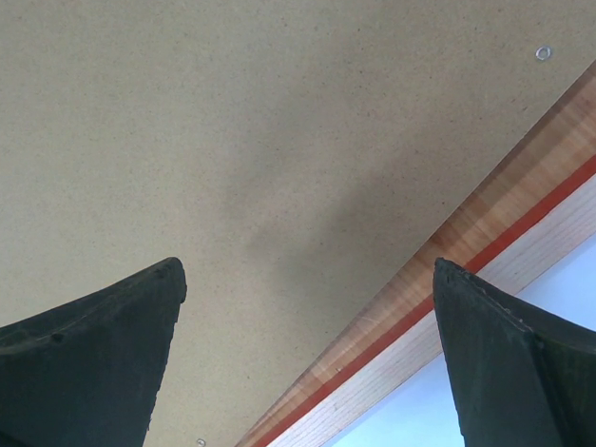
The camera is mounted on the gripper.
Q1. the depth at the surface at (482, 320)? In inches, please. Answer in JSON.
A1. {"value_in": 3.8}

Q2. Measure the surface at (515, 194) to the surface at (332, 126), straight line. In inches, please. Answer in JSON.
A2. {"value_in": 3.1}

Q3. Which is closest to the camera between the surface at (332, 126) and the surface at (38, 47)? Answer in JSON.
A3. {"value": "surface at (332, 126)"}

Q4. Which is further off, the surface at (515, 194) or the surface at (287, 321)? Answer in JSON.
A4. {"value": "surface at (287, 321)"}

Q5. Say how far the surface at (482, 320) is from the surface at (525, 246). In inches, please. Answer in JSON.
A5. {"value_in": 2.4}

